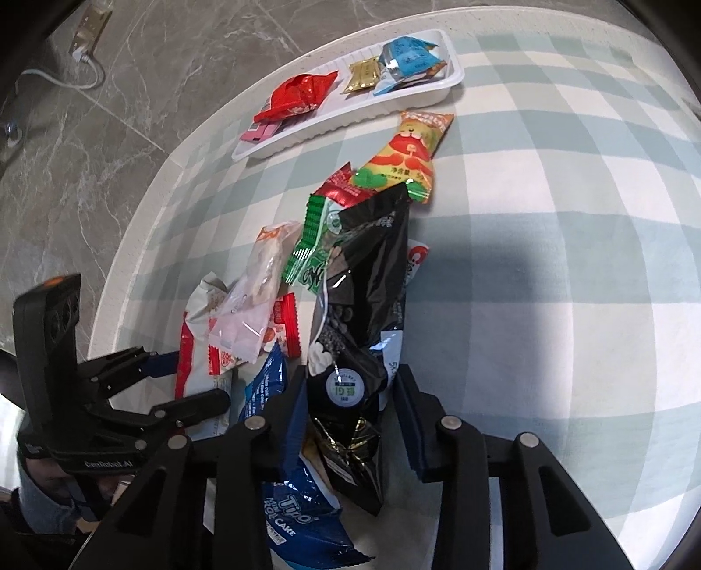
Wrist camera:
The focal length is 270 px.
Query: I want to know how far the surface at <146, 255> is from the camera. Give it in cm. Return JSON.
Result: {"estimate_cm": 42.7}
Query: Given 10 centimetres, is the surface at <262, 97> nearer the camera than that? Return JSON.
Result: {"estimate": false}
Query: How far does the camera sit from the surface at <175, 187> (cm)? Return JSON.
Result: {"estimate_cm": 49.0}
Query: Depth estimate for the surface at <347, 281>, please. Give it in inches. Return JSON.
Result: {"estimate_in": 4.4}
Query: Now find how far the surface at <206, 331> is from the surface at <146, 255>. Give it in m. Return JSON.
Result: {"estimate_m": 0.427}
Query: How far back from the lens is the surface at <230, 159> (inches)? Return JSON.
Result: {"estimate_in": 13.9}
